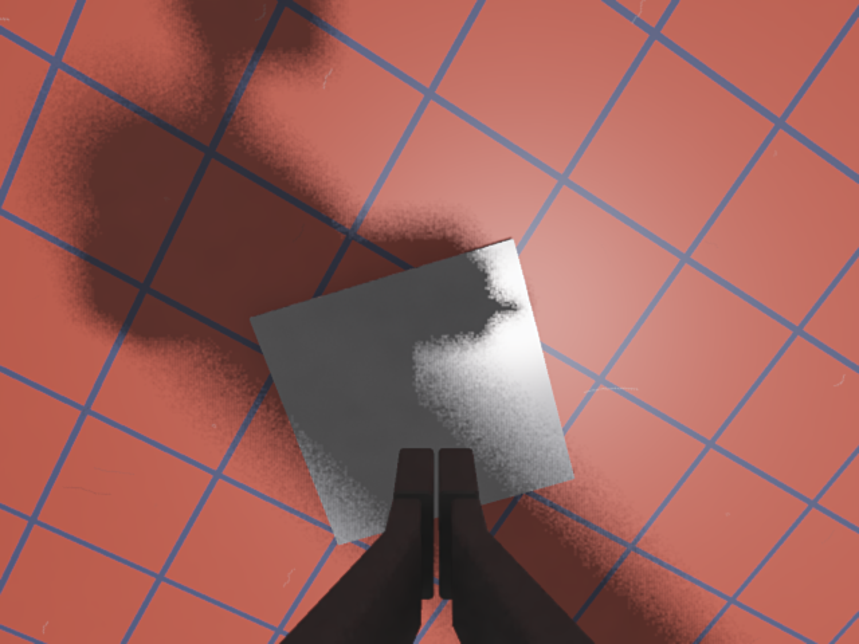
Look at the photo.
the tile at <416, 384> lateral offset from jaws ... left by 7 mm
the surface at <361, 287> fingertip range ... 74 mm
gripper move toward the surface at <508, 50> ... right by 21 mm, up by 111 mm, forward by 61 mm
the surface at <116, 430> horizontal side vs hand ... left
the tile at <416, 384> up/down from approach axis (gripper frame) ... up by 7 mm
